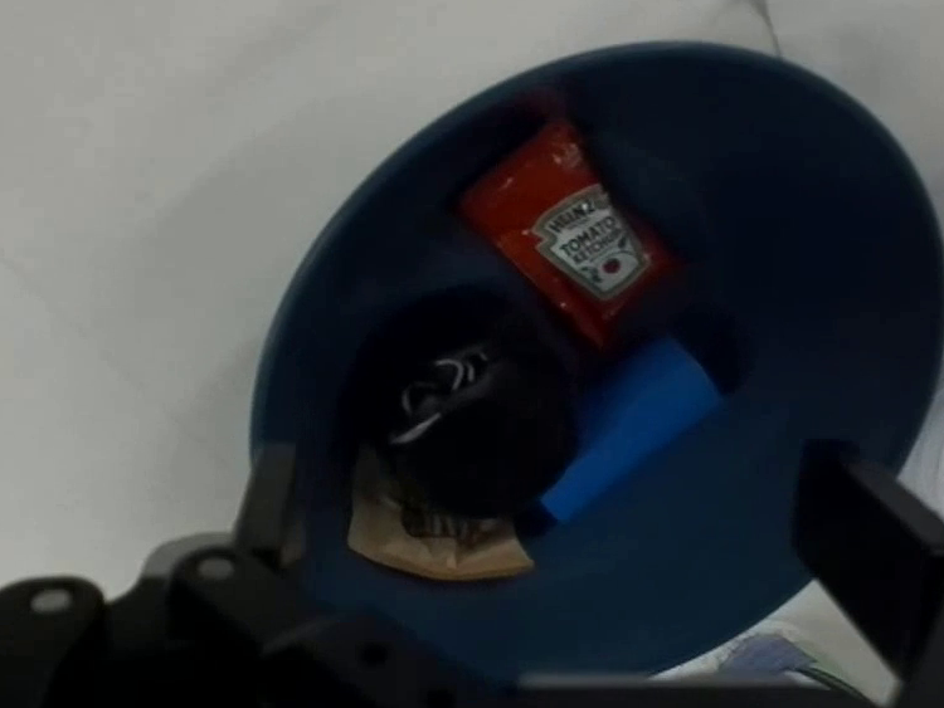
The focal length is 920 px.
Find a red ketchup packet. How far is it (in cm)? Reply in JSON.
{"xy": [535, 205], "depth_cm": 24.9}
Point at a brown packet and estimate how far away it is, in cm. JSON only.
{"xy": [446, 547], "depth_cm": 26.1}
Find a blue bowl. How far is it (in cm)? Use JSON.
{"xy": [743, 155], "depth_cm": 23.5}
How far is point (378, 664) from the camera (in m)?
0.090
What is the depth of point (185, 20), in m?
0.226
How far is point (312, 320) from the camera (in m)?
0.218
